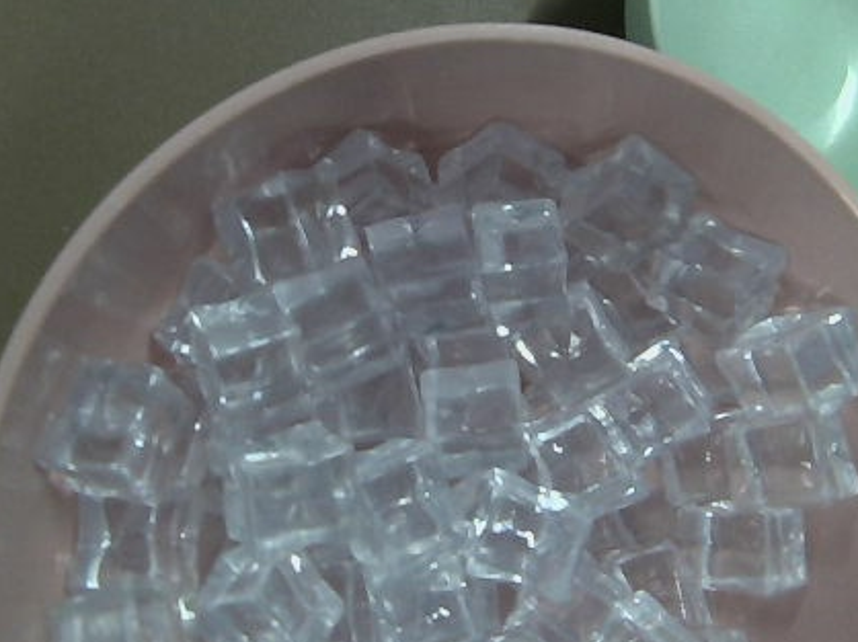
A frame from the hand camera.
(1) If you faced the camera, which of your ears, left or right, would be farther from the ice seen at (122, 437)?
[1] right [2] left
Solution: 2
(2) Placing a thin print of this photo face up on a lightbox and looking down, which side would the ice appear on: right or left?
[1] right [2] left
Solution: 2
